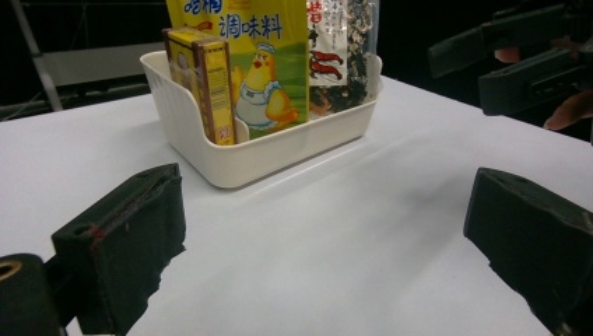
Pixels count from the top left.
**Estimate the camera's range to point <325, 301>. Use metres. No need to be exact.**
0.19 metres

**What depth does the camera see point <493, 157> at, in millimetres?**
365 millimetres

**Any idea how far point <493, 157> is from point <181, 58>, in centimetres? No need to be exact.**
36 centimetres

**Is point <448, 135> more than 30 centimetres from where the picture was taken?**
Yes

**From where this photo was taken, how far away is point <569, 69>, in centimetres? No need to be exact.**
15 centimetres

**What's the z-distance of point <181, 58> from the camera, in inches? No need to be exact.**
9 inches

